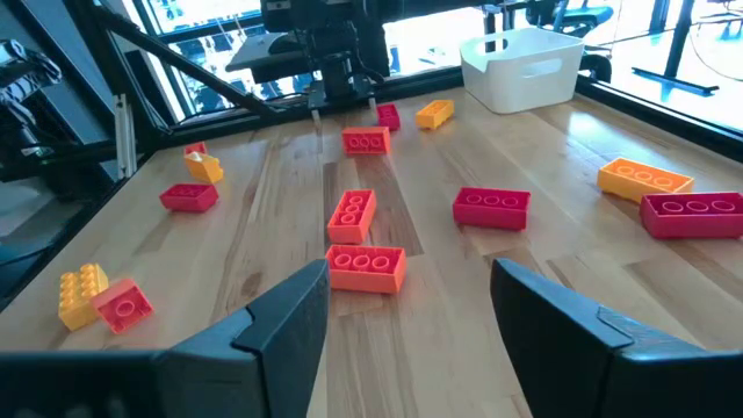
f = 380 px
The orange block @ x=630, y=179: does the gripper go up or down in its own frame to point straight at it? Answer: down
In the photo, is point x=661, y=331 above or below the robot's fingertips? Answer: Below
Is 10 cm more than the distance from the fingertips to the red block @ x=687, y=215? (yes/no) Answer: No
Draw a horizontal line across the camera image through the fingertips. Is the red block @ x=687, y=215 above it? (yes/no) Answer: Yes
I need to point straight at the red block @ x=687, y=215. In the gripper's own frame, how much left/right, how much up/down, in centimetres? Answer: right 22.1, down 4.6
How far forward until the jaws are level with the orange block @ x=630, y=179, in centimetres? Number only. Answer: 22.6
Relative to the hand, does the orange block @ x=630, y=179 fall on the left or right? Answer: right
